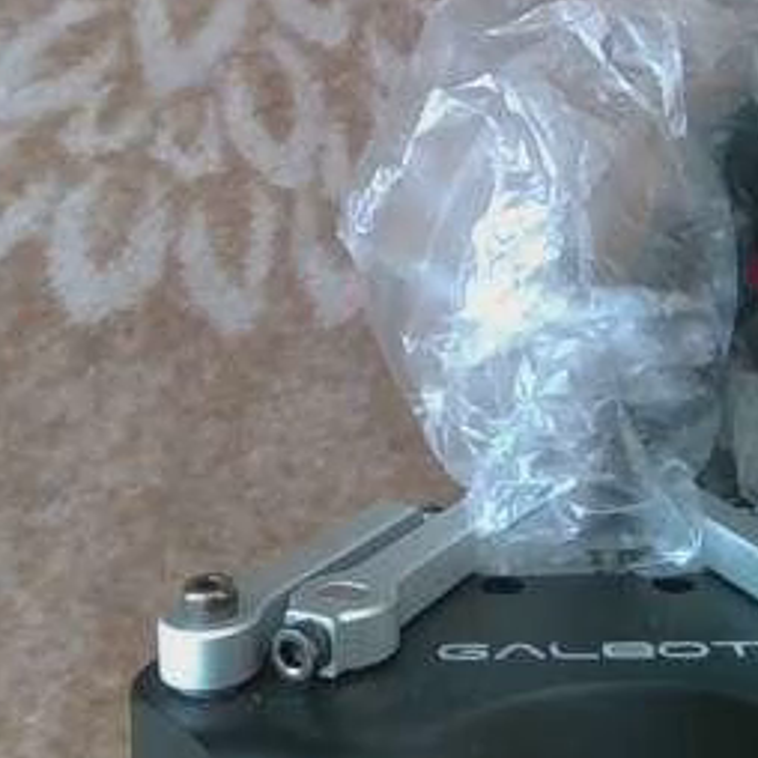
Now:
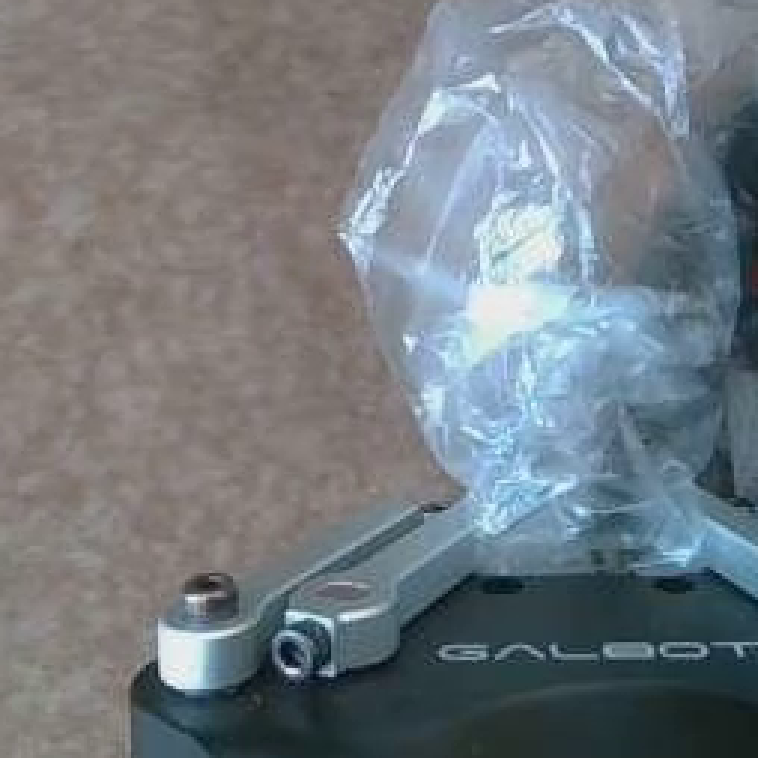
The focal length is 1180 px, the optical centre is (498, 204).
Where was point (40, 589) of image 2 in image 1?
out of view
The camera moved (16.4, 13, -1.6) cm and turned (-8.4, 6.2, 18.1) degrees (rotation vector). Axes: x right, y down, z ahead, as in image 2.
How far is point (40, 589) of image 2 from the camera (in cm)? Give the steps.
In image 1: out of view, so can't triangulate
Depth ≈ 37.8 cm
